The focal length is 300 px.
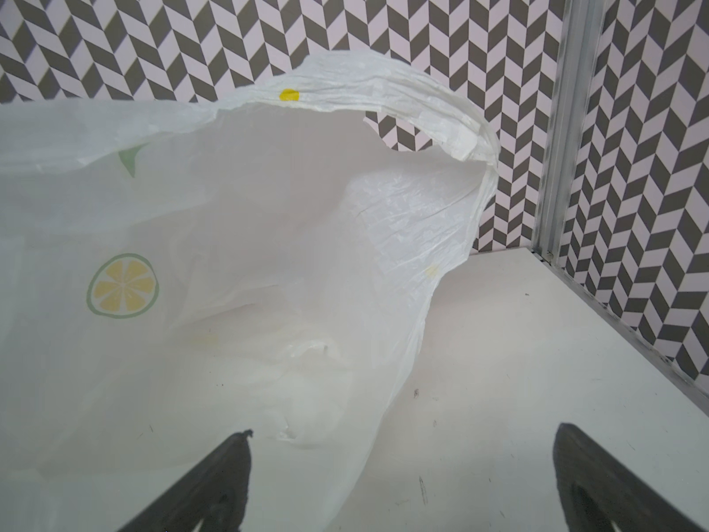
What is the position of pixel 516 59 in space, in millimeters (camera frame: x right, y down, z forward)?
(204, -241, 360)

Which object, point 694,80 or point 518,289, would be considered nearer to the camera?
point 694,80

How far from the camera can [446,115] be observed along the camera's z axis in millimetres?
161

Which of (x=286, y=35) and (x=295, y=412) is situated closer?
(x=295, y=412)

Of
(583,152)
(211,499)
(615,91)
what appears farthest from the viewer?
(583,152)

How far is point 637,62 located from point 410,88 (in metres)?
0.302

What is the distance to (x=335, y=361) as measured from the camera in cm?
30.0

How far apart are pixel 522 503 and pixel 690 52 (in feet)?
1.193

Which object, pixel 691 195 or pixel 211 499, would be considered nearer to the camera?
pixel 211 499

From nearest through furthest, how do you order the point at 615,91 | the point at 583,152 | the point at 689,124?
the point at 689,124, the point at 615,91, the point at 583,152

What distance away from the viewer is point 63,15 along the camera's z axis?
1.111 ft

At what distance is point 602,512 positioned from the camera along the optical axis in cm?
6.5

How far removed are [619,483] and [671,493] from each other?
0.692 feet

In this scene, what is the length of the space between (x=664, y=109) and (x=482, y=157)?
25.9 cm

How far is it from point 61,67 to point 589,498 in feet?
1.782

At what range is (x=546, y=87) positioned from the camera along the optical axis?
1.206 feet

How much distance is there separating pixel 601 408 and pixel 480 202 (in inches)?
7.92

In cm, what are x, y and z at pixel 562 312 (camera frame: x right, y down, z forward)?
(24.7, 5.1, 33.5)

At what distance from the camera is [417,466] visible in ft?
0.702

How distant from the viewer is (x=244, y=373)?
1.007 ft

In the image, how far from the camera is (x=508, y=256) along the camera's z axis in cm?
45.4

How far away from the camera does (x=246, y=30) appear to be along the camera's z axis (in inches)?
13.65

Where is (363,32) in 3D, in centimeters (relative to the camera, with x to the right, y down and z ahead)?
(1.2, -25.3, 34.8)
